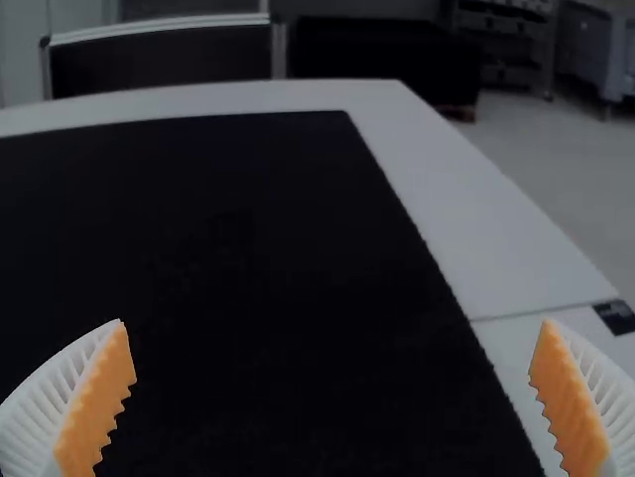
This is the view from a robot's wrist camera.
the depth at pixel (404, 20)?
A) 2.145 m
B) 1.233 m
C) 3.731 m
D) 6.492 m
C) 3.731 m
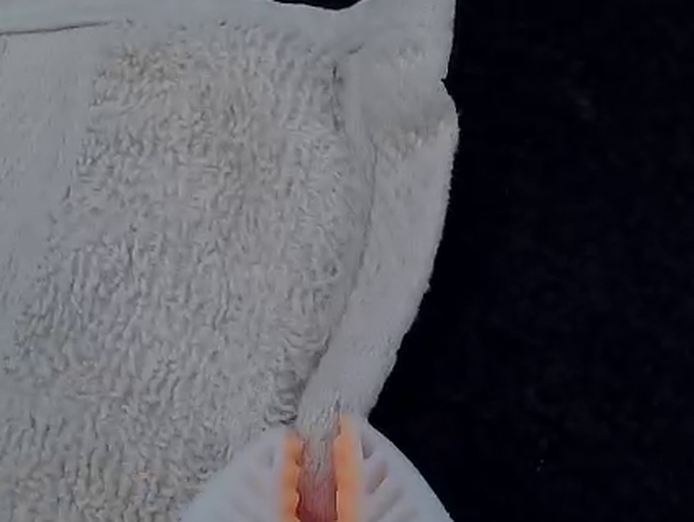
the depth at pixel (617, 232)?
A) 0.071 m
B) 0.123 m
B) 0.123 m
